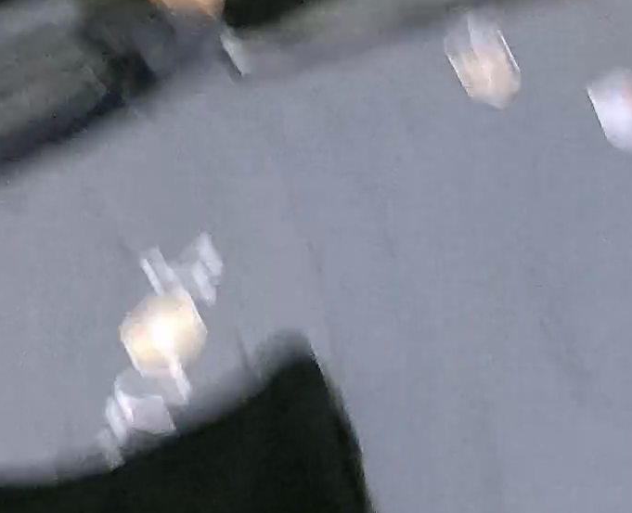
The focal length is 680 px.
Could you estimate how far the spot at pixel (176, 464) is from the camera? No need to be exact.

About 314 millimetres

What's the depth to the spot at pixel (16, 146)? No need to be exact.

About 923 millimetres

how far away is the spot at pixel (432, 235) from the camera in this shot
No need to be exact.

About 428 millimetres

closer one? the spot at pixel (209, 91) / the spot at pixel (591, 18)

The spot at pixel (591, 18)

